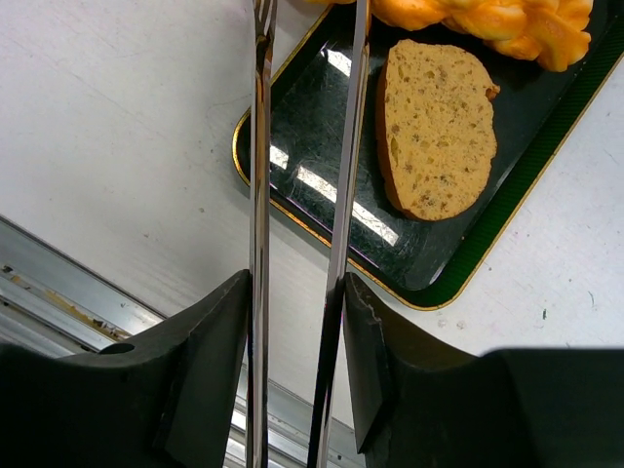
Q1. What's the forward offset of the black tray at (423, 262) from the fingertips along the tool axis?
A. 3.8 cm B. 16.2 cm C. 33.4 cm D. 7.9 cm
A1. D.

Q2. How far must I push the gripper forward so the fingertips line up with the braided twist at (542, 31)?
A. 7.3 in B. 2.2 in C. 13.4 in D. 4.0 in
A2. A.

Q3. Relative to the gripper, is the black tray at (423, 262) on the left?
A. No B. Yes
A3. A.

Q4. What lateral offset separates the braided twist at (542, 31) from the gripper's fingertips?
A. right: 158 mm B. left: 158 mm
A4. A.

